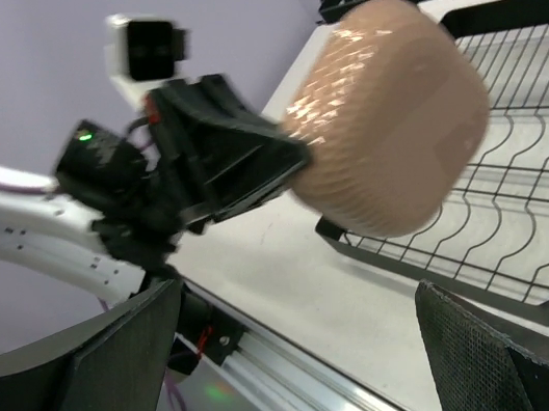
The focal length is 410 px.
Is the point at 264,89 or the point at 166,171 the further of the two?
the point at 264,89

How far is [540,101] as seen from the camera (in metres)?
0.486

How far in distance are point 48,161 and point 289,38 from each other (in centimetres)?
63.9

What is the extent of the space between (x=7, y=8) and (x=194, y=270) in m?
0.549

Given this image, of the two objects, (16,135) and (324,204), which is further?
(16,135)

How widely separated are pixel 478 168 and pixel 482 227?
0.283 ft

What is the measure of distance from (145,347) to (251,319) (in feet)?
1.723

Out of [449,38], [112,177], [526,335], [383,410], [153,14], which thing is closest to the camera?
[526,335]

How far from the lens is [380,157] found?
23.8cm

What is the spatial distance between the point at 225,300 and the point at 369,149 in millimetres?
513

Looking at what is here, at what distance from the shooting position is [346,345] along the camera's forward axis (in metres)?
0.488

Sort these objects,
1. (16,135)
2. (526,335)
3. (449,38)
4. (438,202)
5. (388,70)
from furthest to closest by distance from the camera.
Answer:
1. (16,135)
2. (438,202)
3. (449,38)
4. (388,70)
5. (526,335)

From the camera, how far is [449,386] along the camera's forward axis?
107 mm

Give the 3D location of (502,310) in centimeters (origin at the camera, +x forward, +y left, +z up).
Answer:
(37.7, -22.0, -10.2)

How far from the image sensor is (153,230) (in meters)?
0.392

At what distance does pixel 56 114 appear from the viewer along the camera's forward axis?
0.777m

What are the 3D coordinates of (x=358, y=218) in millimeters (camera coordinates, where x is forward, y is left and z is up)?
(257, -53, -8)

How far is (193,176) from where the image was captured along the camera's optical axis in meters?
0.275

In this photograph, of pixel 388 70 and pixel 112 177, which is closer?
pixel 388 70

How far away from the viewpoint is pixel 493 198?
0.454 m

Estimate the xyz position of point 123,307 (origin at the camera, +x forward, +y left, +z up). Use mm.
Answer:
(110, 40, -27)

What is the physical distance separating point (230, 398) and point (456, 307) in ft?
1.709

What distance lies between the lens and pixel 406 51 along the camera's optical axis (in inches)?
8.76
